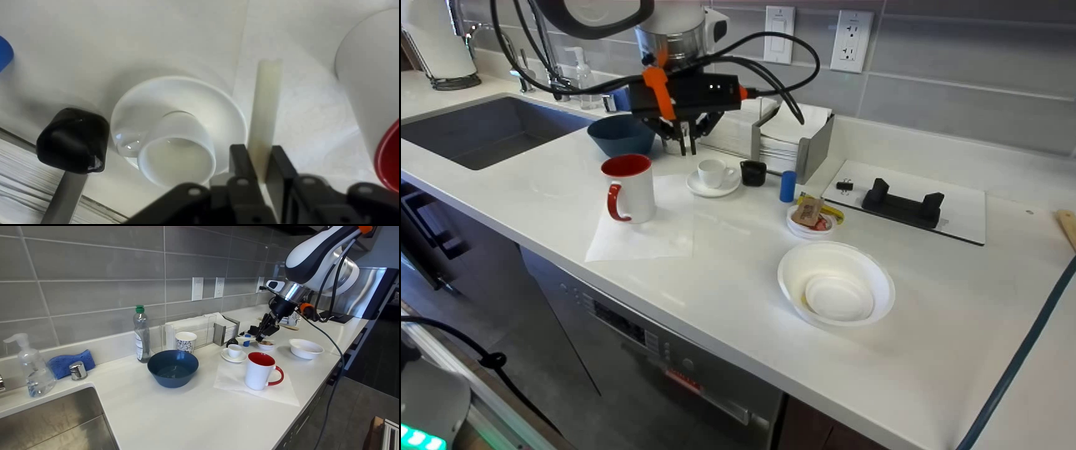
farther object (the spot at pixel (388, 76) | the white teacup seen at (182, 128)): The white teacup seen at (182, 128).
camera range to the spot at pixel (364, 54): 0.23m.
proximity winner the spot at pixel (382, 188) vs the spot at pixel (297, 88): The spot at pixel (382, 188).
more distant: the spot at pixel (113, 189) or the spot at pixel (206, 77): The spot at pixel (113, 189).
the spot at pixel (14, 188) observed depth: 0.31m.
